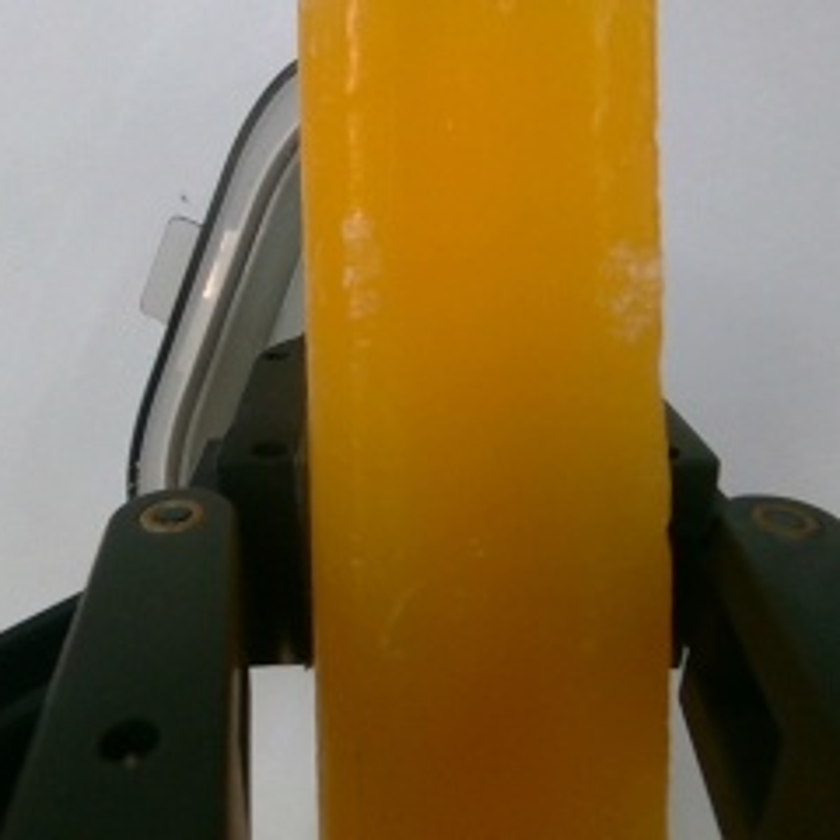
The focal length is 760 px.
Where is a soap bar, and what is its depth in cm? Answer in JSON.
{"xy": [484, 274], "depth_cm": 7.2}
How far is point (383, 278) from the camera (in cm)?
7.2
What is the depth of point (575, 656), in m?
0.074
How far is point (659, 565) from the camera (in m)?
0.075
